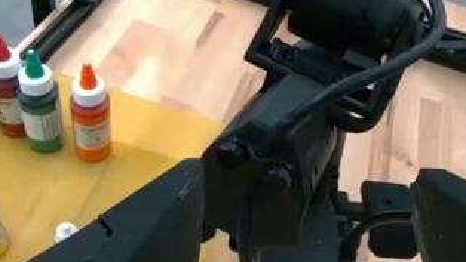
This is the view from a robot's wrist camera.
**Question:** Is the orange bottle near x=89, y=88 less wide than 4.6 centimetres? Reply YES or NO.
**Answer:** YES.

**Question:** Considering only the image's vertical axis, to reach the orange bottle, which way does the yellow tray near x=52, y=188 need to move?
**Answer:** up

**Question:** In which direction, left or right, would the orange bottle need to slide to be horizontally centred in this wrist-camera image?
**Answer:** right

